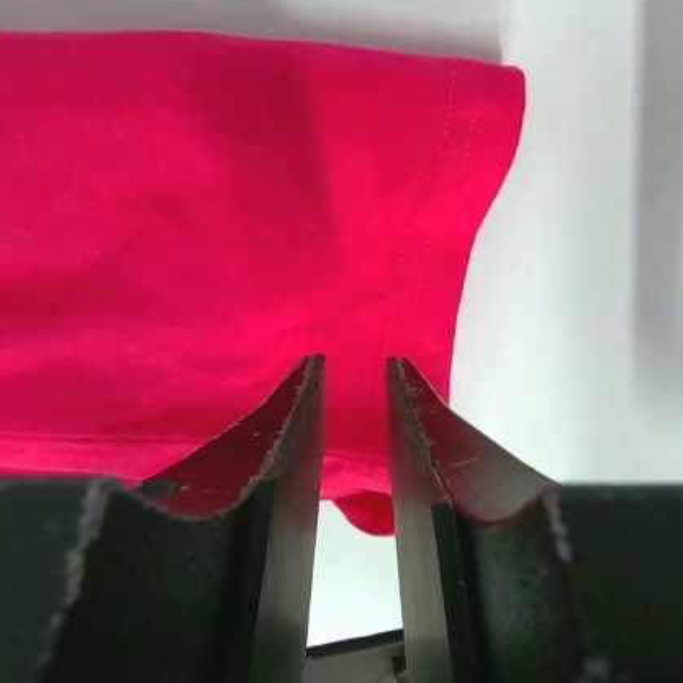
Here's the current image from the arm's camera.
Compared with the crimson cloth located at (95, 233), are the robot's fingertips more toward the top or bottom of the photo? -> The robot's fingertips are nearer the bottom of the photo than the crimson cloth located at (95, 233).
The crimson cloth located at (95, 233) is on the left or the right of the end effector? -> For the crimson cloth located at (95, 233), it's left.
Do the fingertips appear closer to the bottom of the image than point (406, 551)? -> No.
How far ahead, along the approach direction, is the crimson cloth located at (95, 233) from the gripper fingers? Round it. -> The crimson cloth located at (95, 233) is 5 cm ahead.
